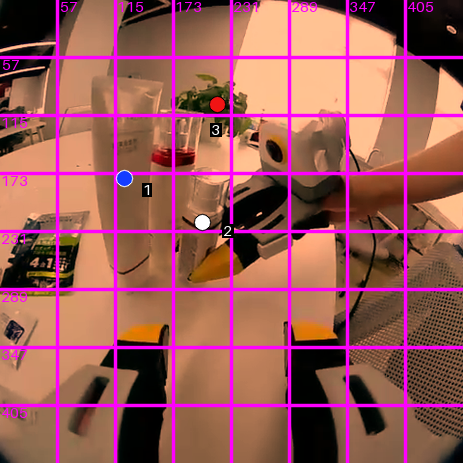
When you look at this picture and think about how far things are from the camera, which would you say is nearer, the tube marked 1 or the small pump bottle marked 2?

tube

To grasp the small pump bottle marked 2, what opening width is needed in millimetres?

31

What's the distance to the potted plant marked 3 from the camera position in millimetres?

763

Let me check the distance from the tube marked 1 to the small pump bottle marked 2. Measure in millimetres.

68

